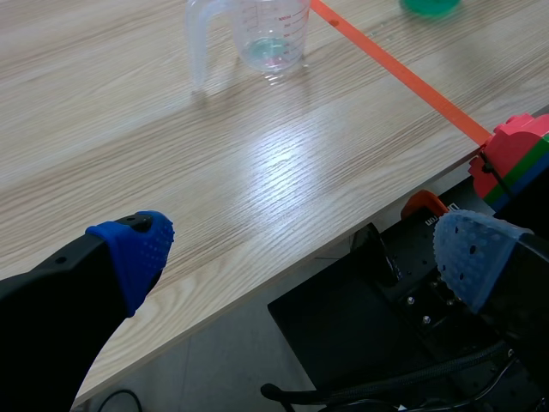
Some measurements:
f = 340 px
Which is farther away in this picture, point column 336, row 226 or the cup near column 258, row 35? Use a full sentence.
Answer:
Between point column 336, row 226 and the cup near column 258, row 35, the object deeper in the scene is the cup near column 258, row 35.
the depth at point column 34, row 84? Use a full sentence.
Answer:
By my estimate, point column 34, row 84 is 368 mm from the camera.
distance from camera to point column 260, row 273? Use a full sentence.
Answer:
Point column 260, row 273 sits 257 mm from the camera.
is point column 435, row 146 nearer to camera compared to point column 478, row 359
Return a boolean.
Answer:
True
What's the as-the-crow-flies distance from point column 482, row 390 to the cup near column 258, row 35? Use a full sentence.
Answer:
Measured point to point, point column 482, row 390 and the cup near column 258, row 35 are 463 mm apart.
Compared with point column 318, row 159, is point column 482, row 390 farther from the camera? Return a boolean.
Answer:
True
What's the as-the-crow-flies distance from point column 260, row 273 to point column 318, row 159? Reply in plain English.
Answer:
Straight-line distance, point column 260, row 273 to point column 318, row 159: 118 mm.
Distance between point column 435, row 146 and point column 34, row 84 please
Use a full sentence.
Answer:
Taking depth into account, point column 435, row 146 and point column 34, row 84 are 425 mm apart.
